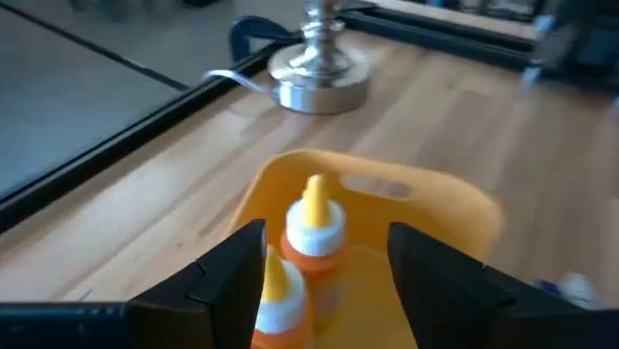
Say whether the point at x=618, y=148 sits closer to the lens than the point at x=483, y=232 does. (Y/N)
N
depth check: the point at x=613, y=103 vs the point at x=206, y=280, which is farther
point at x=613, y=103
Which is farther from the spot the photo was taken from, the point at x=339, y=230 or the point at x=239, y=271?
point at x=339, y=230
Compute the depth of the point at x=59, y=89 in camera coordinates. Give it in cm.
221.1
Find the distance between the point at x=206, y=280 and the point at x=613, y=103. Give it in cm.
53.6
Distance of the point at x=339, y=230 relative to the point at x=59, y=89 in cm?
272.1
